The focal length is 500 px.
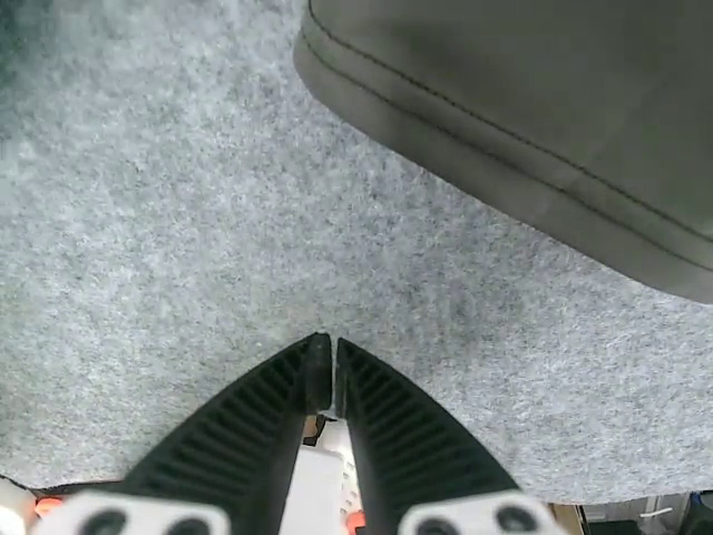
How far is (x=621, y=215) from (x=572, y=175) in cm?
1.8

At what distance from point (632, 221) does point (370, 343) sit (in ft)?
0.39

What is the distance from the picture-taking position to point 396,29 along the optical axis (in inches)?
4.43

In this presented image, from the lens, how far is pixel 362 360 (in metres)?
0.13

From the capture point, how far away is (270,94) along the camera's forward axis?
16.3 centimetres

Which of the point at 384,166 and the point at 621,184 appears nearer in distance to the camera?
the point at 621,184

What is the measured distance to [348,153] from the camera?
0.17m

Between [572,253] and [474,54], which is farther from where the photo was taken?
[572,253]

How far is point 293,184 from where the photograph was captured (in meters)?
0.18

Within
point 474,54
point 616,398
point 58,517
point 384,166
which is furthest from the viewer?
point 616,398

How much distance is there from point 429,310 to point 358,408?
10.5cm

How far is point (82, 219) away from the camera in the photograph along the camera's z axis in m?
0.20

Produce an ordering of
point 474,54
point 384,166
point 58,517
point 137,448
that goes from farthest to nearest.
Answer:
point 137,448, point 384,166, point 474,54, point 58,517

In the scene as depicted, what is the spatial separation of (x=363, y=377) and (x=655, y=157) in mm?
90

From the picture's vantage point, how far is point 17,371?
0.25 metres

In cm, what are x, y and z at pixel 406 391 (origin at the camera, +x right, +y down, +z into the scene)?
(0.9, 2.7, 11.1)

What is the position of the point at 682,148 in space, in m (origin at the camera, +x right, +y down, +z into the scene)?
(0.077, -0.029, 0.123)

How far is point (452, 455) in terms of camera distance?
0.09 m

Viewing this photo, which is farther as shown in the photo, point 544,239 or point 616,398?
point 616,398

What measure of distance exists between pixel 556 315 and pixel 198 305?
150mm

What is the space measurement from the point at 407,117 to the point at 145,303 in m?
0.15

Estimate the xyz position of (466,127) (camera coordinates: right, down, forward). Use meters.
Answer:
(0.024, -0.035, 0.124)

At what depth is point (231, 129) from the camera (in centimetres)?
17.0
